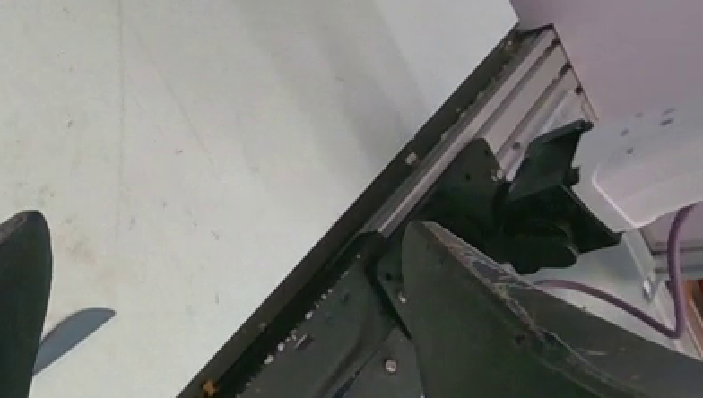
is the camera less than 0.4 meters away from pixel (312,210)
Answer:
No.
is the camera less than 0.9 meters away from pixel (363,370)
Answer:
Yes.
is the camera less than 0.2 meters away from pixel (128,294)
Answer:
No.
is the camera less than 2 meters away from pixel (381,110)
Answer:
Yes.
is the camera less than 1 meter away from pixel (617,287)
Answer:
Yes.
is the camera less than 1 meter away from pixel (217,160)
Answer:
Yes.
